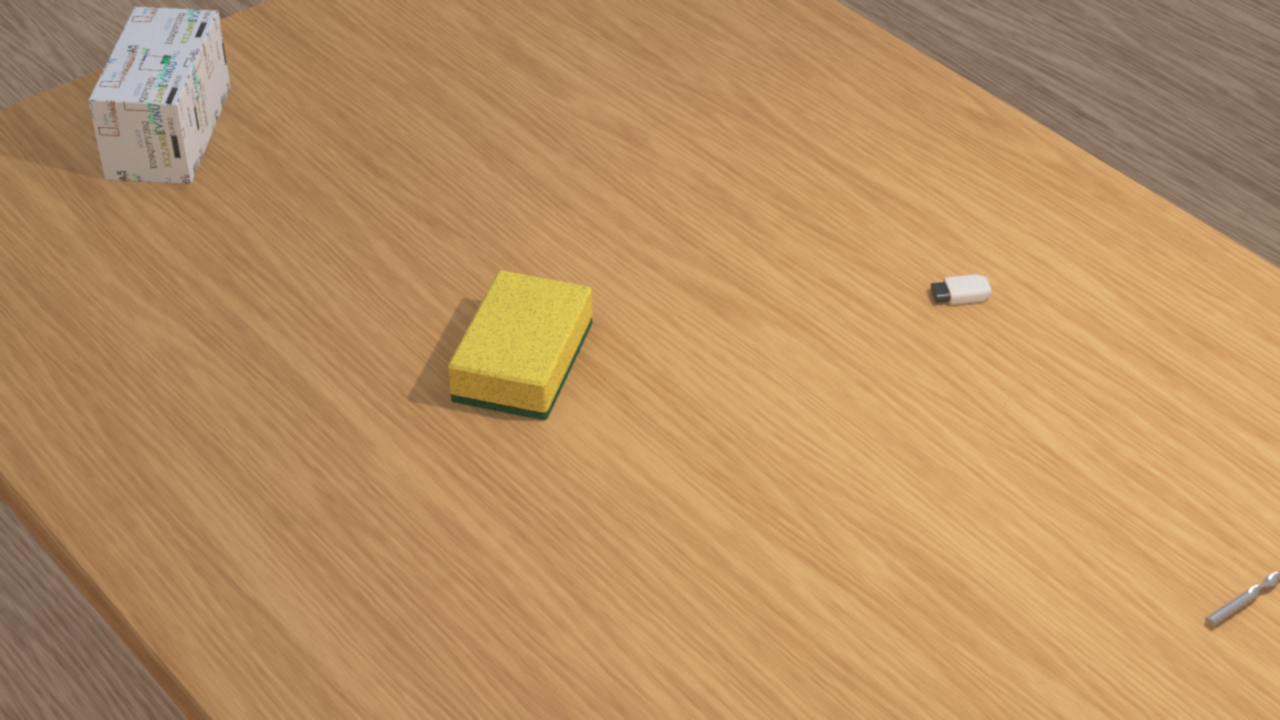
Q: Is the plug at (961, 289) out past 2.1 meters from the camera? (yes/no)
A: No
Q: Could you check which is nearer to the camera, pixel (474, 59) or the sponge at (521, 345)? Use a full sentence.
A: Of the sponge at (521, 345) and pixel (474, 59), the one nearer the lens is the sponge at (521, 345).
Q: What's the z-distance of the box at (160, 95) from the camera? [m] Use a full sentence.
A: The box at (160, 95) is at a depth of 1.53 meters.
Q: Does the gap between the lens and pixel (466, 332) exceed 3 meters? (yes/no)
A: No
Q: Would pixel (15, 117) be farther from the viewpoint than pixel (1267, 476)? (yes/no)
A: Yes
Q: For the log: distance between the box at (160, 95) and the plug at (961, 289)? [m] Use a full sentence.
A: The box at (160, 95) and the plug at (961, 289) are 0.58 meters apart.
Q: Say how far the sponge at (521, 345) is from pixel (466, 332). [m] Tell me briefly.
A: Straight-line distance, the sponge at (521, 345) to pixel (466, 332): 0.04 meters.
